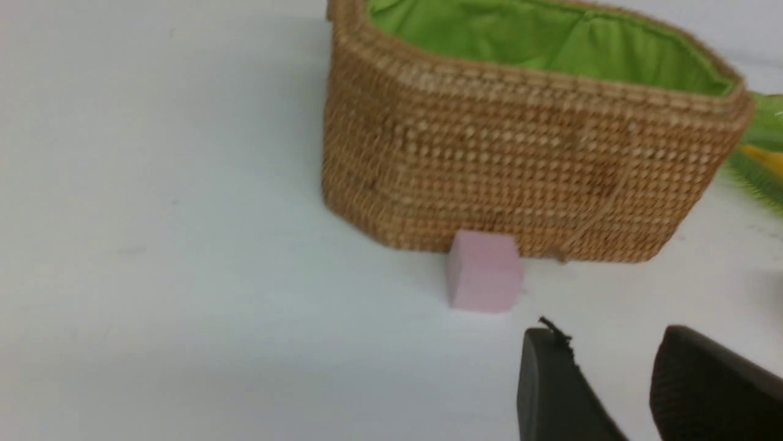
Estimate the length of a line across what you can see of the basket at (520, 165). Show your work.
Physical size ≈ 25.3 cm
Edge pixels: (323, 123), (741, 136)
Size in the image = √((741 − 323)² + (136 − 123)²) = 418 px
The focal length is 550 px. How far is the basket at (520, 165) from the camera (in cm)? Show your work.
Distance = focal length × physical size / size in the image = 550 × 25.3 / 418 = 33.3 cm
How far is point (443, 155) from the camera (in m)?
0.31
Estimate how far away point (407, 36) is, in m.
0.41
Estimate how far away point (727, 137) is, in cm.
32.6
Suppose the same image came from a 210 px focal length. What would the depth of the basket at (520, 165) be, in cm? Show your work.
Distance = focal length × physical size / size in the image = 210 × 25.3 / 418 = 12.7 cm
